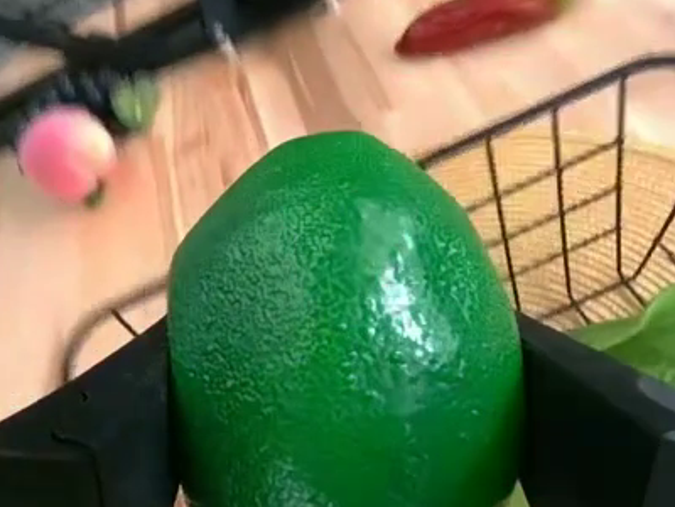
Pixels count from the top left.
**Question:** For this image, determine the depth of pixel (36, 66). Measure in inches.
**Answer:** 22.6 inches.

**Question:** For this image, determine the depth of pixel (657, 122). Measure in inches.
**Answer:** 13.7 inches.

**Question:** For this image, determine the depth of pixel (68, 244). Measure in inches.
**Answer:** 17.2 inches.

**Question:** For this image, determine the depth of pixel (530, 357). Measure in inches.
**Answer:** 3.4 inches.

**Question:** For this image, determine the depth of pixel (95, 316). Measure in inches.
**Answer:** 15.3 inches.

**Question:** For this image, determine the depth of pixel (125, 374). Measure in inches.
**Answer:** 2.9 inches.

